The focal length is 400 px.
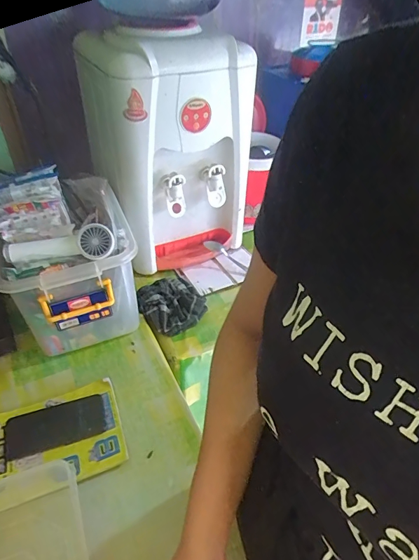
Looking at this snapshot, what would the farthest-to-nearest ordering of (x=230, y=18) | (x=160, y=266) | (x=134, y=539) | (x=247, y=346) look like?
(x=230, y=18) > (x=160, y=266) > (x=134, y=539) > (x=247, y=346)

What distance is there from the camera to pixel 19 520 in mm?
543

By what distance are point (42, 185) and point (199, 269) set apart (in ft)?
1.340

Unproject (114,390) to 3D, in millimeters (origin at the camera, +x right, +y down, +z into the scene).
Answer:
(-165, 192, 695)

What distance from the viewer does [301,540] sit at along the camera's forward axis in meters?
0.318

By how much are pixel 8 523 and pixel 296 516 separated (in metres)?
0.430

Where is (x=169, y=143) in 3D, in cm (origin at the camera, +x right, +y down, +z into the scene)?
(-8.2, -28.2, 82.8)

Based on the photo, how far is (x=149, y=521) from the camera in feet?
1.820

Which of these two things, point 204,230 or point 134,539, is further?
point 204,230

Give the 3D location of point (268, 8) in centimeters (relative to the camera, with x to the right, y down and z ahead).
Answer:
(19.5, -89.4, 132.1)

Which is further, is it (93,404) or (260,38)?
(260,38)

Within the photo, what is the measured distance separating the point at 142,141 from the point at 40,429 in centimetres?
55.8

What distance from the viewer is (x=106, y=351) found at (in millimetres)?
775

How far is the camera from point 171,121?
2.602 ft

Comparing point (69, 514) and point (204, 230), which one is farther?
point (204, 230)

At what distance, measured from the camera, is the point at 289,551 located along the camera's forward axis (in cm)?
33.7

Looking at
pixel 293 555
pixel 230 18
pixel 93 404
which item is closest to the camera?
pixel 293 555

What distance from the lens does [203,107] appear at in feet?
2.649

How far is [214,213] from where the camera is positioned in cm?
105.4

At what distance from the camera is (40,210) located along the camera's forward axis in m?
0.724

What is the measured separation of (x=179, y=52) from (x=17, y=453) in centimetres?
75.6

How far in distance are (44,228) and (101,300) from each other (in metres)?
0.156

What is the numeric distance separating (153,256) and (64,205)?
25.5 cm
